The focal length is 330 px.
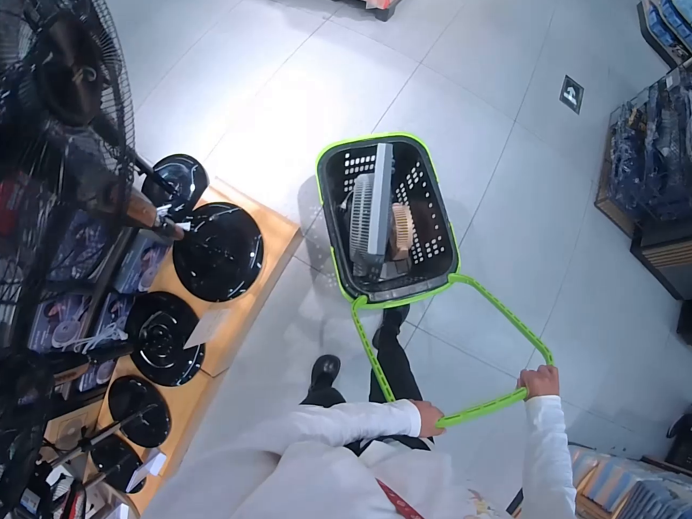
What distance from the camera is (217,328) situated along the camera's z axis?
107.7cm

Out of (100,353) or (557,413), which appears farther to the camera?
(100,353)

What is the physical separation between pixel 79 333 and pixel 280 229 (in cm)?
81.3

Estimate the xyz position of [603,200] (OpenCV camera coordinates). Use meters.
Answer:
(1.443, -0.312, 1.425)

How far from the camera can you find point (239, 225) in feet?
3.994

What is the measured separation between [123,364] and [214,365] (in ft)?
1.335

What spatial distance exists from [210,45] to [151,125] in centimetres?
54.4

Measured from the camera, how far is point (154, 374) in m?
1.205

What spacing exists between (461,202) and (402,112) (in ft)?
1.682

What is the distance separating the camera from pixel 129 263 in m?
0.939

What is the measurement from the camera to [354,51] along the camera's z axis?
145.8cm

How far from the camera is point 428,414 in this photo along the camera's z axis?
501 millimetres

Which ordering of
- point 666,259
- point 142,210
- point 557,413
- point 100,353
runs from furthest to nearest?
point 666,259
point 100,353
point 142,210
point 557,413

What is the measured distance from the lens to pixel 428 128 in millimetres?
1440

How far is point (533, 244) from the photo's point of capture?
1379mm

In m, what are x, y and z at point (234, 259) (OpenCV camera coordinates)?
(-0.421, 0.002, 1.204)

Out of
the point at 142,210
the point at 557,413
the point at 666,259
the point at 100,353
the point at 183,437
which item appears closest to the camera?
the point at 557,413

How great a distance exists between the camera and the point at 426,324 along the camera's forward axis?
1.330m

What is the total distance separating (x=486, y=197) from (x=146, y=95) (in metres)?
1.817

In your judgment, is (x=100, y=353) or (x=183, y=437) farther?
(x=183, y=437)

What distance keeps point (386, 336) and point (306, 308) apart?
0.338 meters

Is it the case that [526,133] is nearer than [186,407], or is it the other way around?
[186,407]

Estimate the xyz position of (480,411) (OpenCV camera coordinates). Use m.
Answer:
(0.233, 0.274, 0.508)
